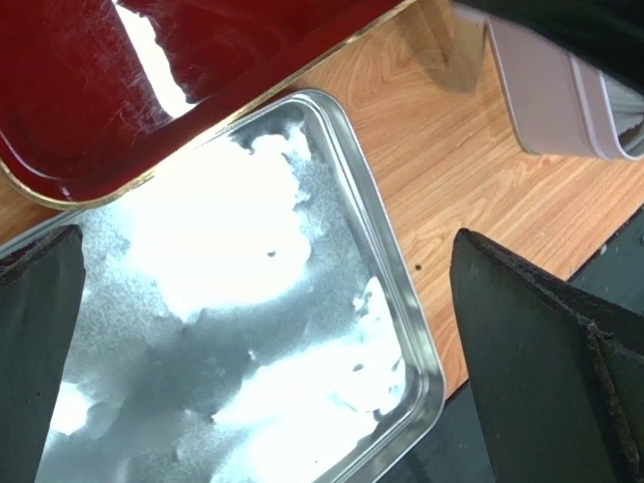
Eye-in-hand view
how far is the silver lid located at (x=223, y=207) away from the gripper tips
a: 12 centimeters b: 26 centimeters
a

